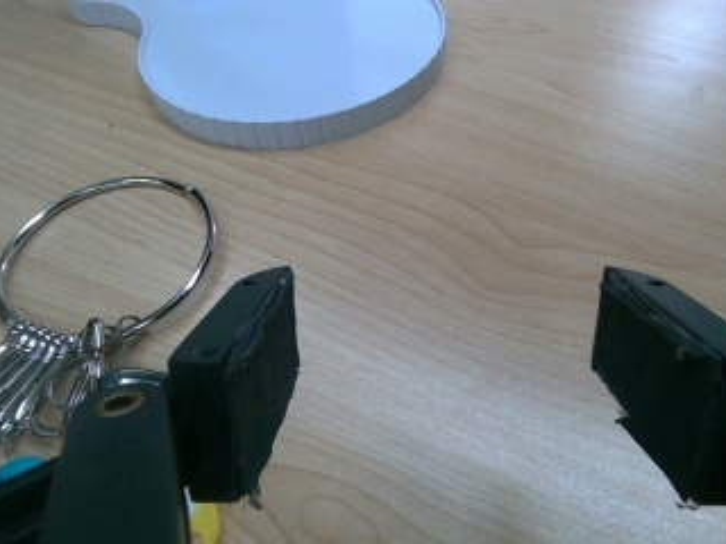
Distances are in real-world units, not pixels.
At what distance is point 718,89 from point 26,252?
33.3 centimetres

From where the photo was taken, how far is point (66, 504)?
0.053 metres

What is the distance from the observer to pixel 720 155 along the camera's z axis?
21.0 cm

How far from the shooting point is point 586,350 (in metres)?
0.164

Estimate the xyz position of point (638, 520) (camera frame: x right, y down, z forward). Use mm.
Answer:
(79, 71, 133)

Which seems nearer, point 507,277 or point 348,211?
point 507,277

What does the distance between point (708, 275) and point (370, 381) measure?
5.26 inches

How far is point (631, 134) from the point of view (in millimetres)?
223

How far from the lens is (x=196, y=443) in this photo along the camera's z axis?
72 mm

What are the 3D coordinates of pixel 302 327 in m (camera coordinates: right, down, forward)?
(-0.021, 0.020, 0.181)

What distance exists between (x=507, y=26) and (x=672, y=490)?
25.7 cm

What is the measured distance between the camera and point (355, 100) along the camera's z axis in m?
0.233

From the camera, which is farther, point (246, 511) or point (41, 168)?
point (41, 168)

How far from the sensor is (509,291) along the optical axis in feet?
0.593

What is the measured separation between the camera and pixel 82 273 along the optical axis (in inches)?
8.08

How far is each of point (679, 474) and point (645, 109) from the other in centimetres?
21.6
